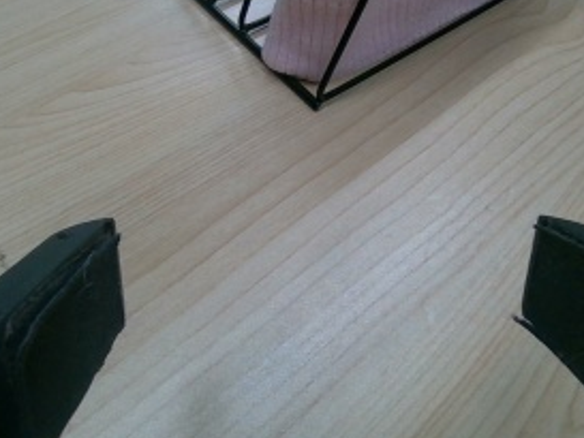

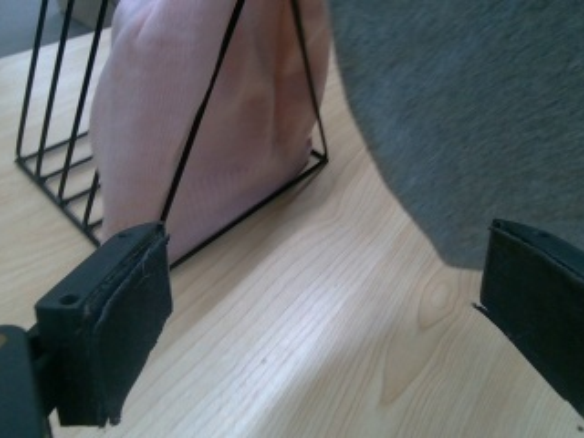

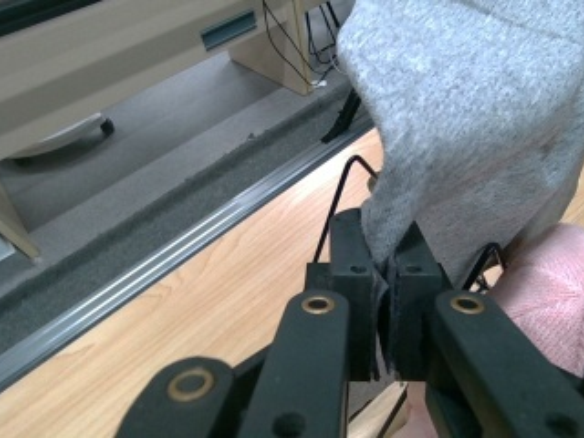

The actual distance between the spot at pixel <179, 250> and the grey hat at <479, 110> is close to 1.21 meters.
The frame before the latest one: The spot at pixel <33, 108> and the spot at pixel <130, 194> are 0.22 meters apart.
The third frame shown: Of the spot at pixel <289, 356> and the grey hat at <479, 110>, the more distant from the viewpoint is the grey hat at <479, 110>.
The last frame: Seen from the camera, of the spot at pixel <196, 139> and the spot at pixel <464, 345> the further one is the spot at pixel <196, 139>.
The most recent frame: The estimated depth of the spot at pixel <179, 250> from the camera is 1.22 meters.
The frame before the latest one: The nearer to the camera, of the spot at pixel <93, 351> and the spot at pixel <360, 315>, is the spot at pixel <93, 351>.
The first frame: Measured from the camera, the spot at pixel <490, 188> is 0.19 meters away.
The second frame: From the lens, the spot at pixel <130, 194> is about 0.20 meters away.
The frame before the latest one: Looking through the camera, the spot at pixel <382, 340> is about 0.24 meters away.
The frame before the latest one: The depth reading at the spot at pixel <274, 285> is 0.25 meters.
